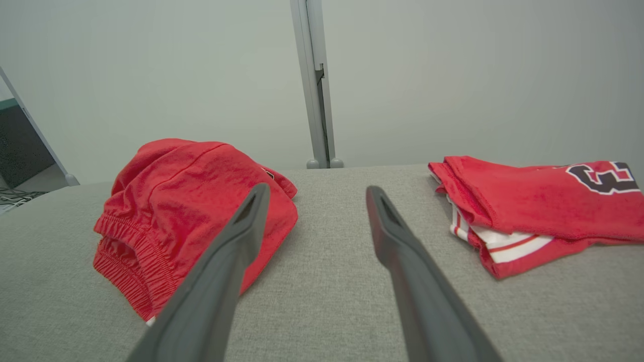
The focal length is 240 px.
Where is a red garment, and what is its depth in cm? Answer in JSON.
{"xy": [186, 180], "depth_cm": 21.6}
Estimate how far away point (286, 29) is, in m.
0.56
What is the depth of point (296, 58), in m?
0.59
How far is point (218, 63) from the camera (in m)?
0.62
